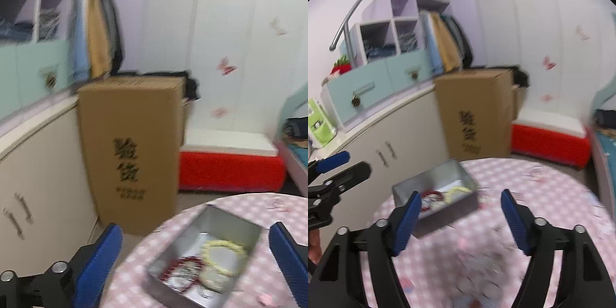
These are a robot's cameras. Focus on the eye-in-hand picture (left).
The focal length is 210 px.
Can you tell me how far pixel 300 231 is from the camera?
297mm

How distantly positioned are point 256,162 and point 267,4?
116.5 centimetres

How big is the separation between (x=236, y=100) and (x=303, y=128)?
0.541 m

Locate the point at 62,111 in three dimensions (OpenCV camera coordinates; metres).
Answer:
(-0.380, -0.176, 0.790)

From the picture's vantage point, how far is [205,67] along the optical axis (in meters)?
1.374

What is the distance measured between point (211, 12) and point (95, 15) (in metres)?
0.784

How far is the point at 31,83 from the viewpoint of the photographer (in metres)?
0.686

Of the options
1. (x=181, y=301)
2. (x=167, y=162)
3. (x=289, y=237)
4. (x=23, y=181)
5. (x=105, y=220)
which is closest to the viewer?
(x=289, y=237)

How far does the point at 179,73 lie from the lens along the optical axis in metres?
1.169

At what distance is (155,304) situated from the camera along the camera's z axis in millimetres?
220

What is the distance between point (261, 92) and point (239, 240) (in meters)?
1.414

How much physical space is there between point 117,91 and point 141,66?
28.53 inches

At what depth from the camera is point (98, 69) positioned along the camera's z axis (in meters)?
0.965

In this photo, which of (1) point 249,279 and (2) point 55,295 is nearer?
(2) point 55,295

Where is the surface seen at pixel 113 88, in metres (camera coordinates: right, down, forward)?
(-0.171, -0.258, 0.804)

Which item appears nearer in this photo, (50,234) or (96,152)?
(50,234)

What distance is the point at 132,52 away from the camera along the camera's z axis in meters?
1.333

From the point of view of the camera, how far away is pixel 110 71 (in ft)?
4.032

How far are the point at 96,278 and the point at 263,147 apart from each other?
57.04 inches

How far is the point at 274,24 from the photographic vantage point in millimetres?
1109

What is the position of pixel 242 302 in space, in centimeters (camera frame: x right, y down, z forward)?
(10.6, 19.6, 20.6)

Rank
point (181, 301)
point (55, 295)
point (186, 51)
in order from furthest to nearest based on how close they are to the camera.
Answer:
point (186, 51)
point (181, 301)
point (55, 295)

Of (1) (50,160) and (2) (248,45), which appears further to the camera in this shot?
(2) (248,45)
